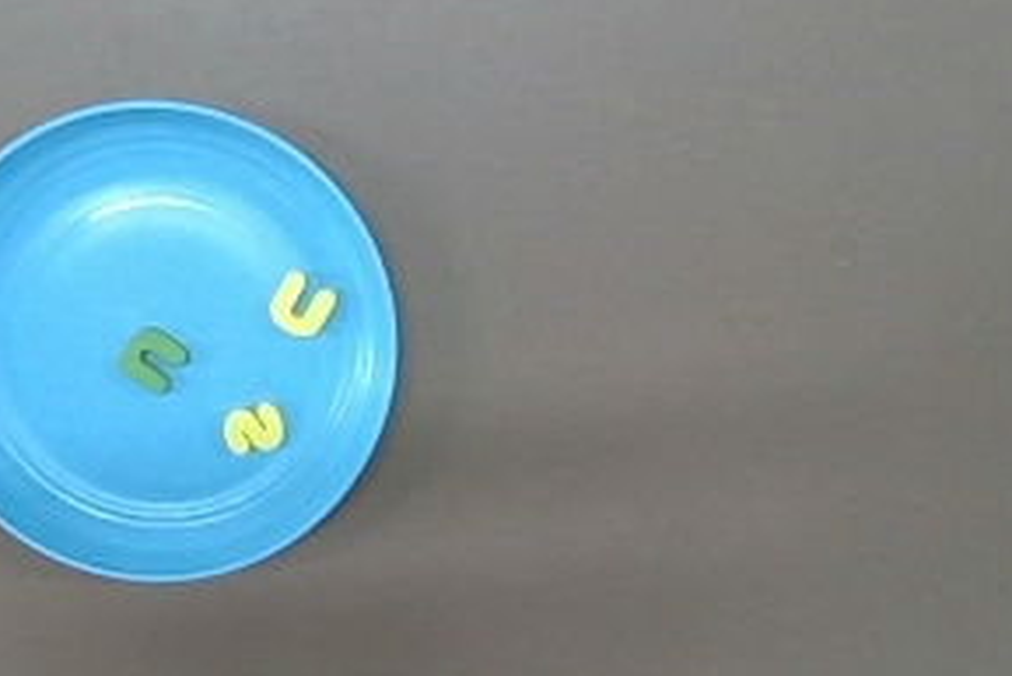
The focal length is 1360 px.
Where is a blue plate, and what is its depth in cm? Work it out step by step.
Location: (120, 394)
Edges: (50, 550), (260, 131)
Apparent size = √((260 − 50)² + (550 − 131)²) = 469 px
Actual size ≈ 19.4 cm
Distance from the camera = focal length × actual size ÷ apparent size = 1360 × 19.4 ÷ 469 = 56.3 cm
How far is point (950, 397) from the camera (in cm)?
57.7
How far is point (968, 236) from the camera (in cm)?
56.8
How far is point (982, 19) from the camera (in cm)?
55.6
